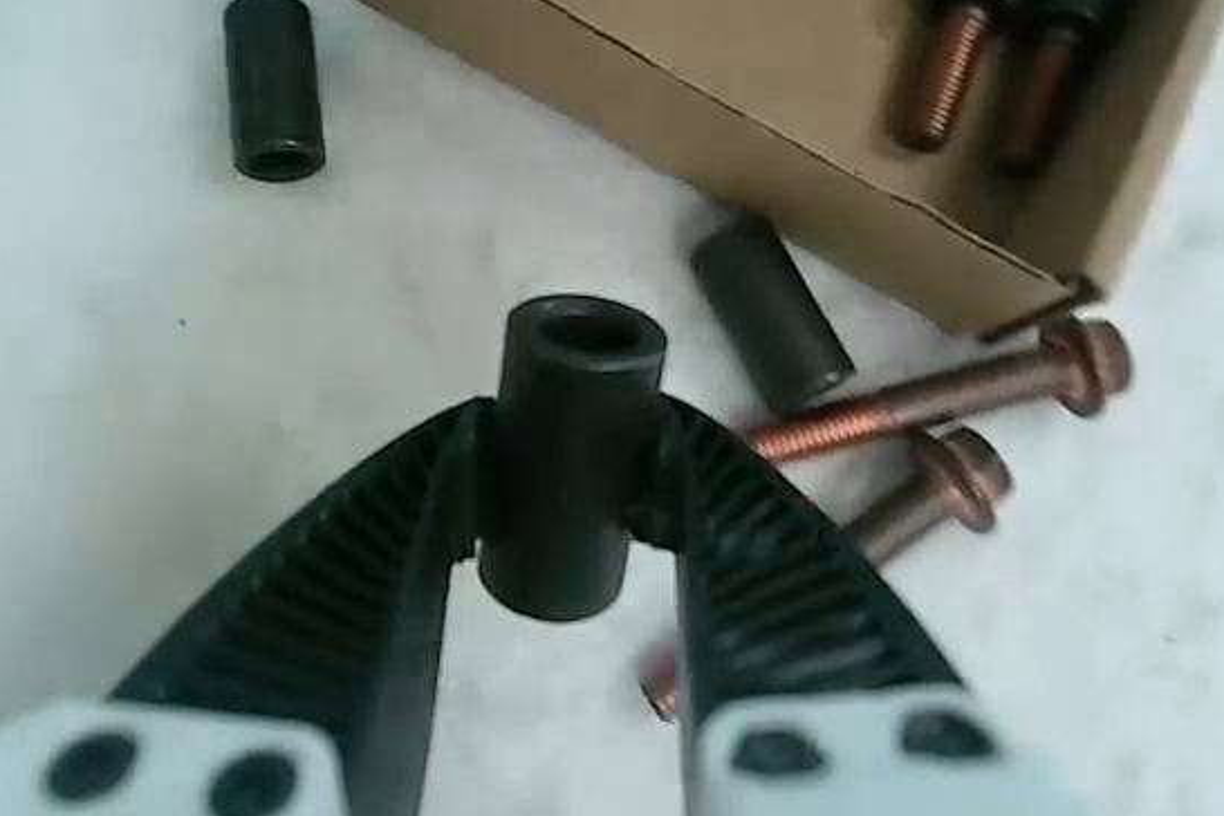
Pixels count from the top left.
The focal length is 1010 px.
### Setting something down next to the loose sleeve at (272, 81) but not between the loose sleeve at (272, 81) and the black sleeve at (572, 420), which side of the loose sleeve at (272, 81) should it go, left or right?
left

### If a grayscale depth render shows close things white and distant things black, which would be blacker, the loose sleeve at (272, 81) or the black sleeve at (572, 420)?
the loose sleeve

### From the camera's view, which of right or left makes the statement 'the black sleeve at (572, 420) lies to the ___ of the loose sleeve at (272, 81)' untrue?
left

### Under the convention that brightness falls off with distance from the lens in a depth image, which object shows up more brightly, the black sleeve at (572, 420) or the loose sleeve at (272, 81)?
the black sleeve

